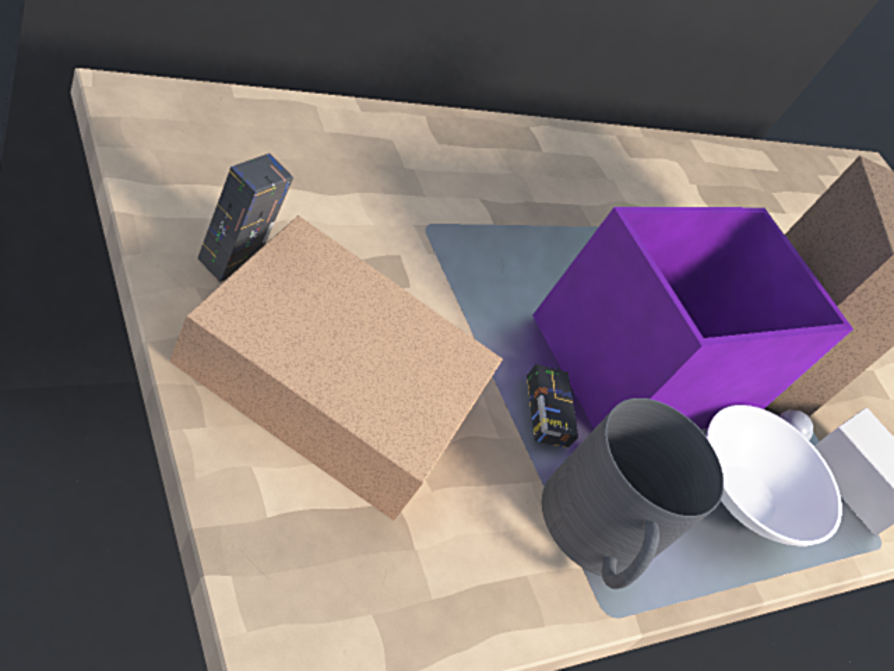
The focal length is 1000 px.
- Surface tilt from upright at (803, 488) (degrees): 46
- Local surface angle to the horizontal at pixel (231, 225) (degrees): 90
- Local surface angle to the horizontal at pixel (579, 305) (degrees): 90
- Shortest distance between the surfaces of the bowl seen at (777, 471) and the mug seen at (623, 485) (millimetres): 49
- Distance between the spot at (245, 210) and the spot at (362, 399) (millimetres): 158
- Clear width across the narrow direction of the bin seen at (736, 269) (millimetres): 125
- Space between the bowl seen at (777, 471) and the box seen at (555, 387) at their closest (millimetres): 109
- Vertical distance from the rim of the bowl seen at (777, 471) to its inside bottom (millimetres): 38
